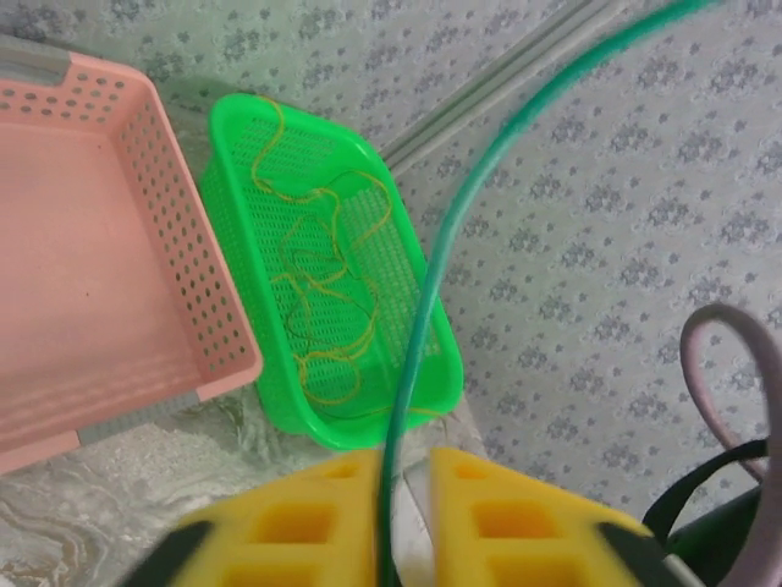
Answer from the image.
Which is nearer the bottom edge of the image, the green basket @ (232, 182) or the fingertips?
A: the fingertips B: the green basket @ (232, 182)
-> A
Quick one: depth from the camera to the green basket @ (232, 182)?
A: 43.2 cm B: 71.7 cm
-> A
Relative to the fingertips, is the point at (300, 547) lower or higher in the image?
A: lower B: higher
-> A
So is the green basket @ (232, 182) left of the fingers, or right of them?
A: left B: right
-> A
